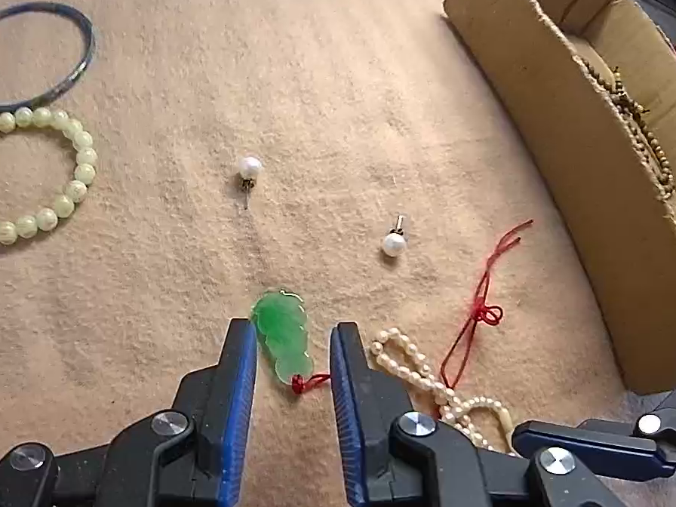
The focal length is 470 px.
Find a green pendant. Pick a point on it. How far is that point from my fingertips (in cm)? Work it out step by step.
Where the fingertips would meet: at (289, 338), depth ≈ 13.1 cm
Green pendant: at (282, 334), depth ≈ 14.8 cm
Forward = object depth − fingertip depth = 14.8 − 13.1 = 1.7 cm
Right of the fingertips ≈ -0.2 cm
Down from the fingertips ≈ 0.3 cm
Straight-line distance = √(forward² + right² + down²) = √(1.7² + (-0.2)² + 0.3²) = 1.7 cm
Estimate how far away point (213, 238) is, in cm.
15.8
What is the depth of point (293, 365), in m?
0.14
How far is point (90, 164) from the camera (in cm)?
15.5
